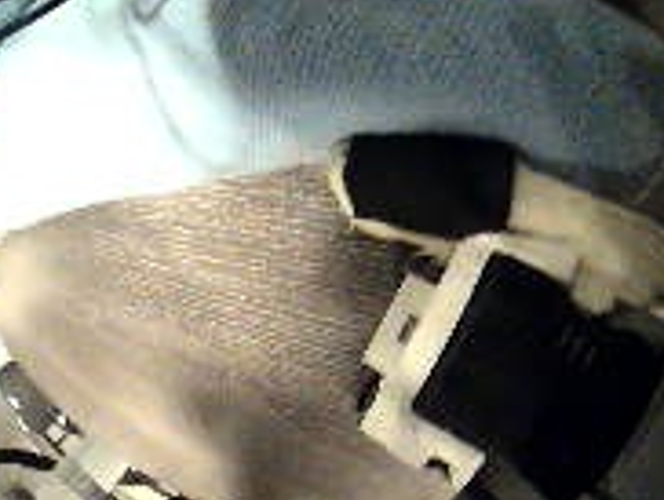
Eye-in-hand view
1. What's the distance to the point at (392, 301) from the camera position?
6 centimeters or so.
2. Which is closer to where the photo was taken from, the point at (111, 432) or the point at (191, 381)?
the point at (191, 381)
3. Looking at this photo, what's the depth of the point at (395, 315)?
It's roughly 6 centimeters from the lens.
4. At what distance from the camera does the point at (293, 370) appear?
About 8 centimeters from the camera.
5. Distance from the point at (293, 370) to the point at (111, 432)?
Approximately 25 centimeters.
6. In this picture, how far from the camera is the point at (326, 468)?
9 centimeters or so.
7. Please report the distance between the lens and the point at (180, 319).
It's about 8 centimeters away.
